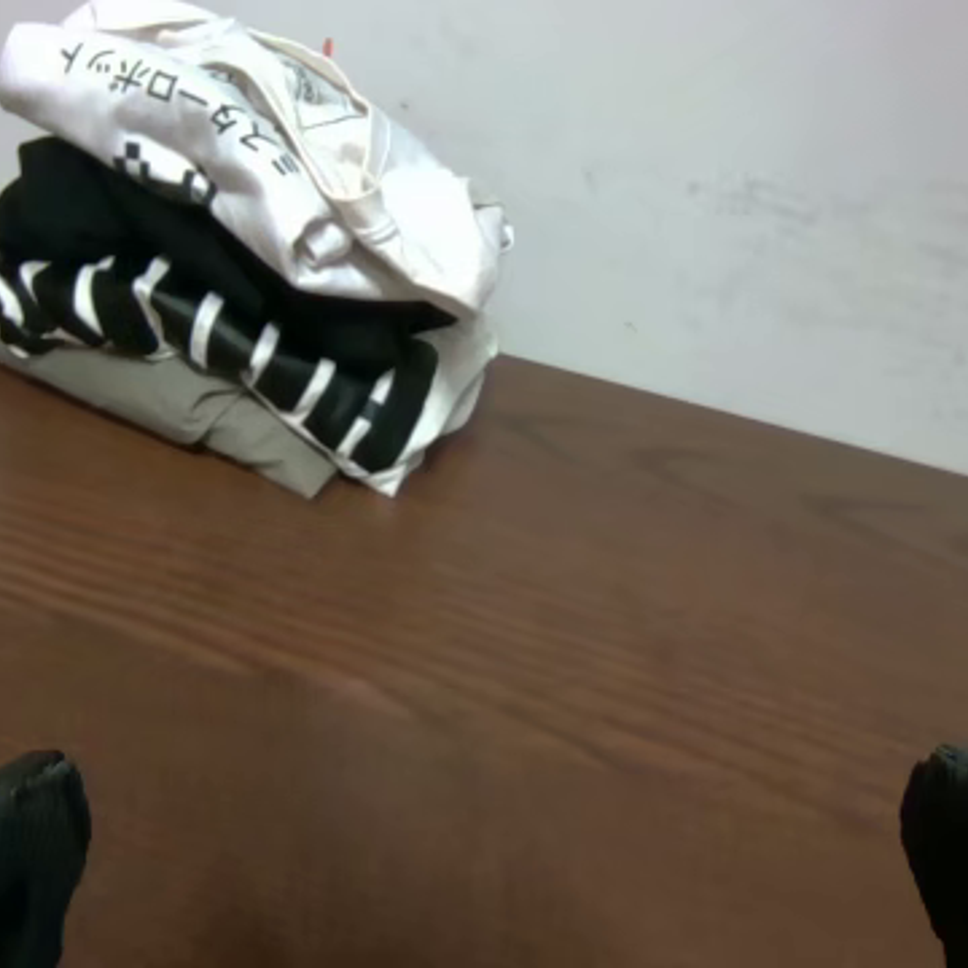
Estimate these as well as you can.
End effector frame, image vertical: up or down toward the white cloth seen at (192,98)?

up

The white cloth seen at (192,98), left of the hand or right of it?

left

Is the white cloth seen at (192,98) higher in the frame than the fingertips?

yes

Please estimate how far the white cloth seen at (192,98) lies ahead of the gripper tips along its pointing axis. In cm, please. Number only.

30.6

